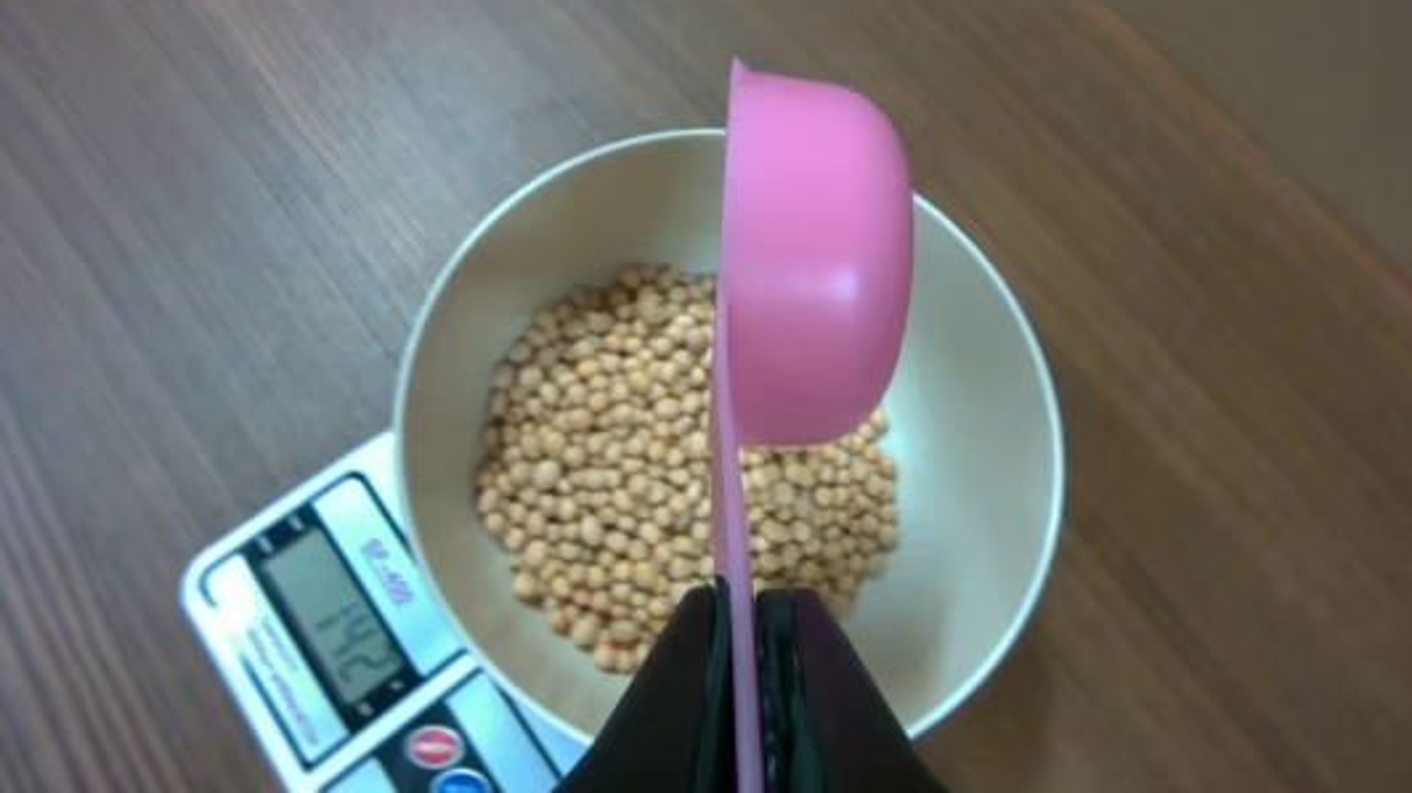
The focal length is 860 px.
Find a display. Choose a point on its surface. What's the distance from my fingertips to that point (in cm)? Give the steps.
Where the fingertips would meet: pixel (753, 630), depth ≈ 9.5 cm
Display: pixel (354, 648), depth ≈ 25.2 cm
Ahead = object depth − fingertip depth = 25.2 − 9.5 = 15.7 cm
Right of the fingertips ≈ -11.8 cm
Down from the fingertips ≈ 6.4 cm
Straight-line distance = √(ahead² + right² + down²) = √(15.7² + (-11.8)² + 6.4²) = 20.7 cm
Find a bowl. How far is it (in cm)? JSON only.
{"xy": [619, 208], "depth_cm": 25.4}
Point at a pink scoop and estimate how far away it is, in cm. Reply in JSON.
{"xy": [813, 271], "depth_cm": 11.5}
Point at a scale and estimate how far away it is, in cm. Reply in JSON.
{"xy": [378, 712], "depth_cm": 24.6}
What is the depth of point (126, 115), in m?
0.330
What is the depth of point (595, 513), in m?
0.247
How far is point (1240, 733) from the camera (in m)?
0.303
